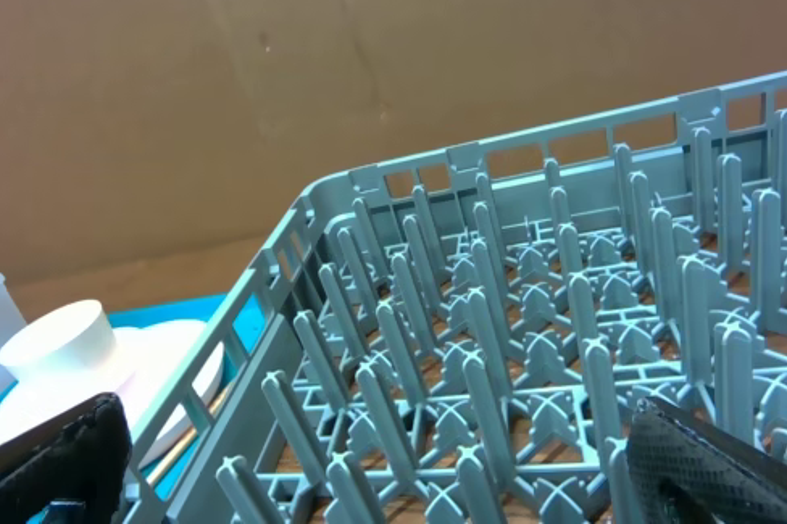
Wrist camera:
| fingertips → the cup located at (60, 349) (meters) | 0.356 |
